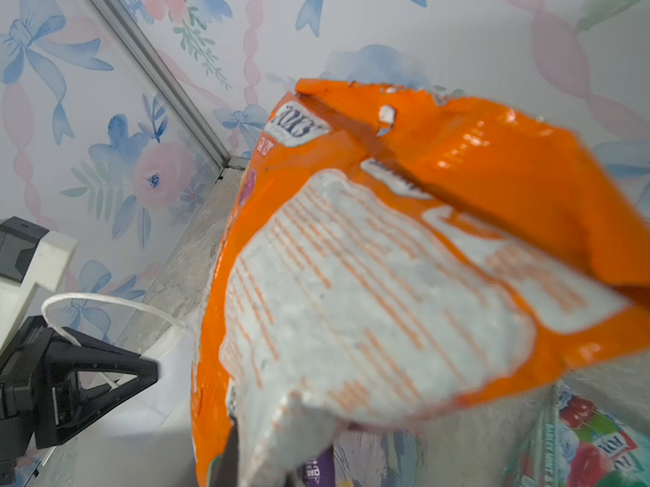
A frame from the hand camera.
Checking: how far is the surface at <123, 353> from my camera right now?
0.265 m.

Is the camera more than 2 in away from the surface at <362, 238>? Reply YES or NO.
YES.

